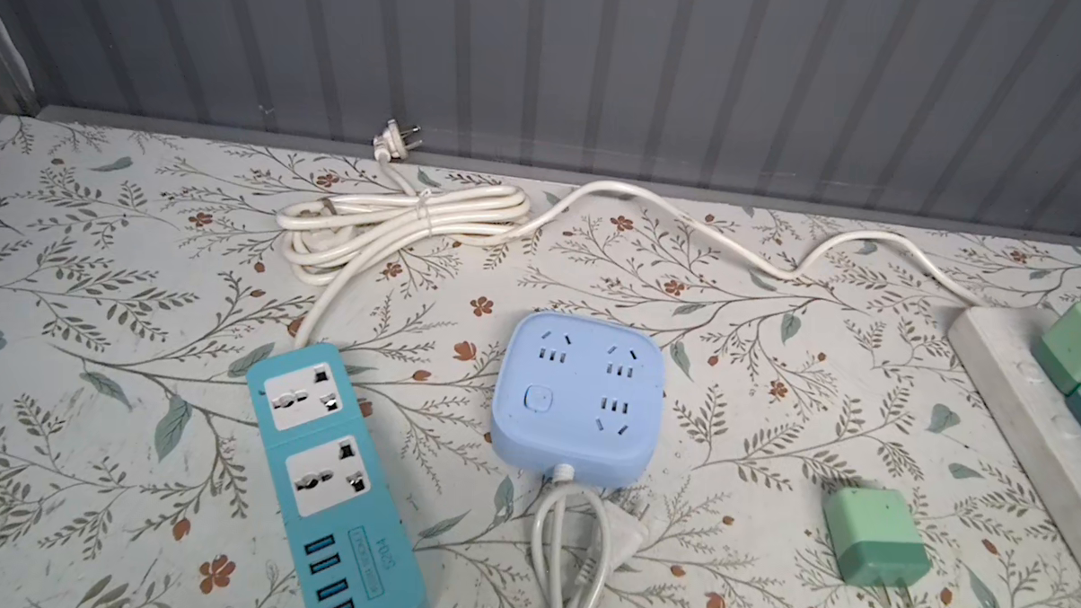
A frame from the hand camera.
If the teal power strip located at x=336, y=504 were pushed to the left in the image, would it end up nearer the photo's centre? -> No.
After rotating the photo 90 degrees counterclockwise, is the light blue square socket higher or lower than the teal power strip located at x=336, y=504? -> Higher.
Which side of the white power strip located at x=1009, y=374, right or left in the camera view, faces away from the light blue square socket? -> Right.
